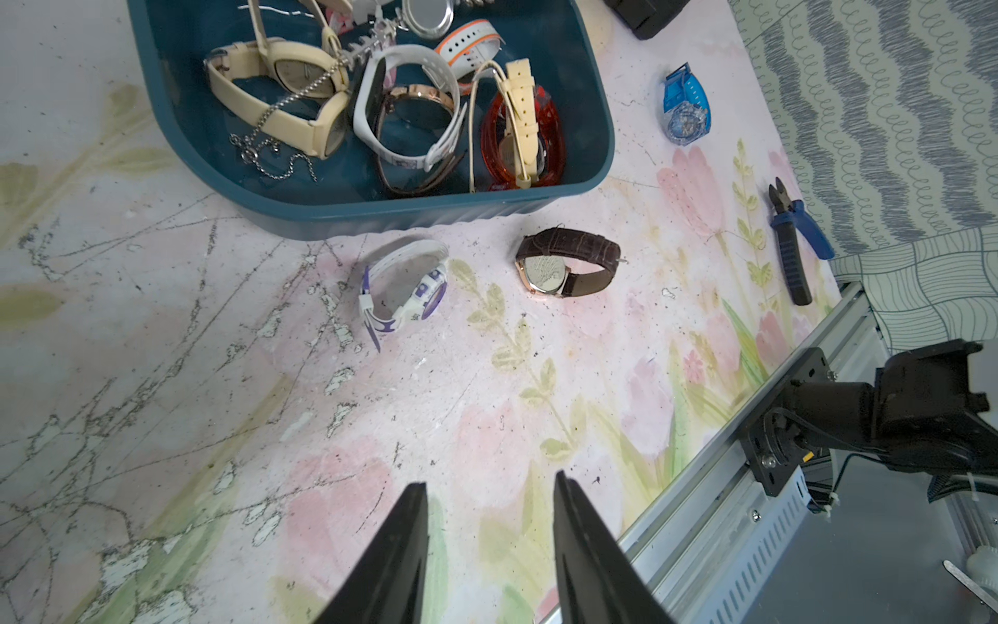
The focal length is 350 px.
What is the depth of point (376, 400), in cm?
20.7
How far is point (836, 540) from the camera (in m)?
0.39
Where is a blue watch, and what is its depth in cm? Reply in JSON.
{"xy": [685, 105], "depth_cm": 35.1}
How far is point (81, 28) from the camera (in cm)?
17.4
